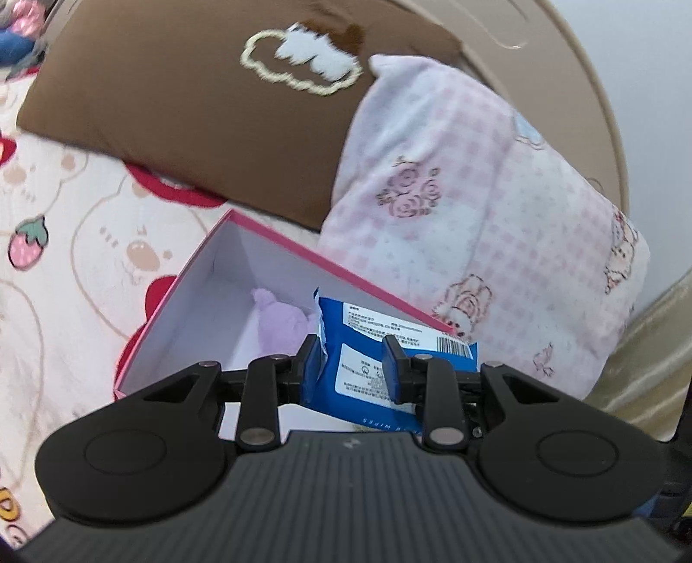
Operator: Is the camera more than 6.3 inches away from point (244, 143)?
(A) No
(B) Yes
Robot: B
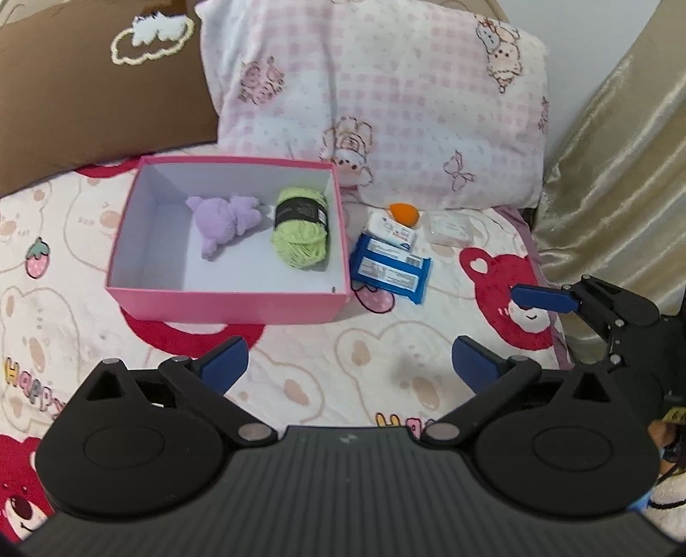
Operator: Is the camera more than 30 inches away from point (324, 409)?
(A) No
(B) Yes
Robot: A
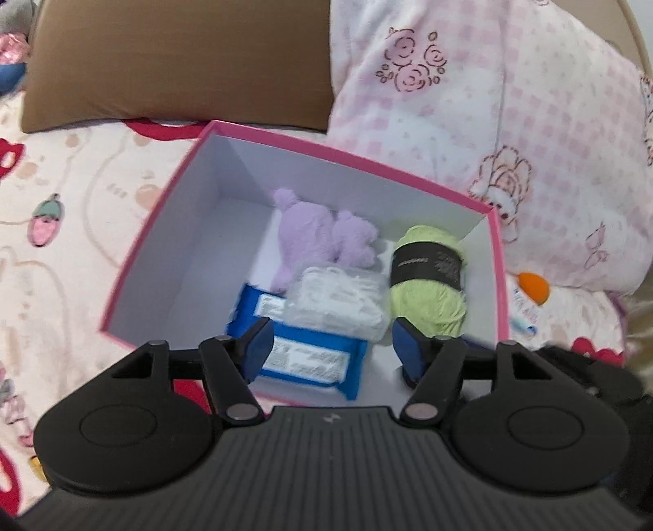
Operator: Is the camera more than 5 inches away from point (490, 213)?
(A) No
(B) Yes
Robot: B
